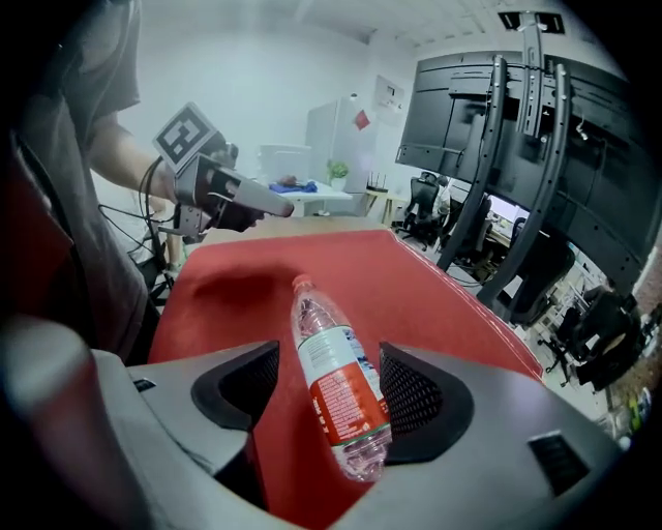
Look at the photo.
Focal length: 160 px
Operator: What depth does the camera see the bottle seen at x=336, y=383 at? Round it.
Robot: 11cm
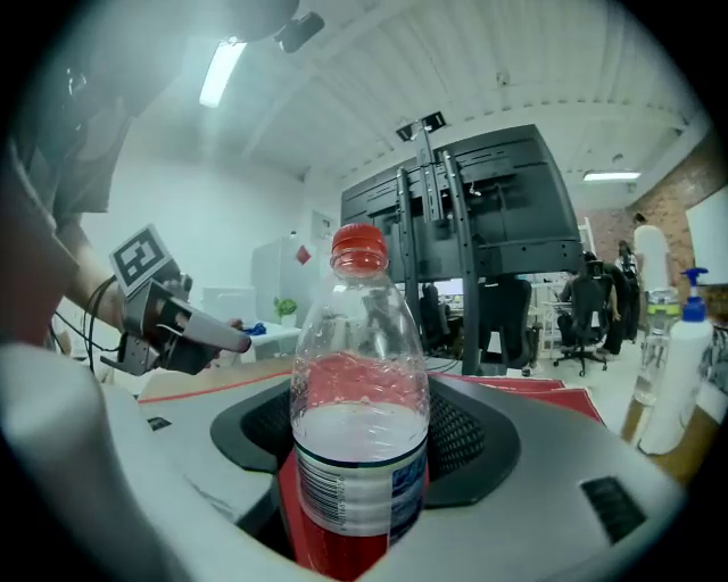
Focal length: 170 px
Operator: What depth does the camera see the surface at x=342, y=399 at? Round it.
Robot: 6cm
